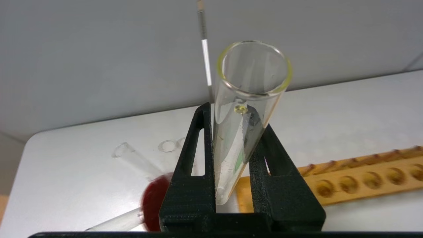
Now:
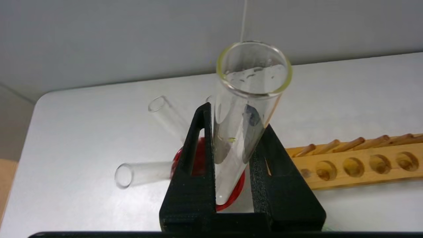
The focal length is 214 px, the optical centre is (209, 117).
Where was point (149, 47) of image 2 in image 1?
[125, 90]
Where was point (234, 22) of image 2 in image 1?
[197, 65]
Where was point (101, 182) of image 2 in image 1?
[83, 217]
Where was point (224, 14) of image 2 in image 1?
[186, 60]
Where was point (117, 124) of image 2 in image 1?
[99, 160]
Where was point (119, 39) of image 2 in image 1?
[96, 86]
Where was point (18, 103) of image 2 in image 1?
[8, 145]
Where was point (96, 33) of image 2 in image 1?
[75, 83]
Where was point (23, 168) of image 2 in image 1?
[10, 209]
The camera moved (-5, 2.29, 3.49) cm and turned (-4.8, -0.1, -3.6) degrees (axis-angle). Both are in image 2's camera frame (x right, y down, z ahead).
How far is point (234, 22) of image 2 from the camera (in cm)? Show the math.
In image 1: (197, 65)
Lens distortion: small
Without the rotation = (197, 65) rotated by (4.8, 0.1, 3.6) degrees = (201, 45)
Parallax in x = 201 - 234 = -33 px
Pixels from centre = 201 - 209 = -8 px
Depth = (focal length · move right - pixels from centre · move ahead) / parallax = (214 · (-5) - (-8) · 3.49) / (-33) = (-1070 - (-27.92)) / (-33) = -1042.08 / (-33) = 31.6 cm
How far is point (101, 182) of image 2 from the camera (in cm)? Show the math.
In image 1: (83, 217)
Lens distortion: small
Without the rotation = (83, 217) rotated by (4.8, 0.1, 3.6) degrees = (82, 188)
Parallax in x = 82 - 101 = -19 px
Pixels from centre = 82 - 209 = -127 px
Depth = (focal length · move right - pixels from centre · move ahead) / parallax = (214 · (-5) - (-127) · 3.49) / (-19) = (-1070 - (-443.23)) / (-19) = -626.77 / (-19) = 33.0 cm
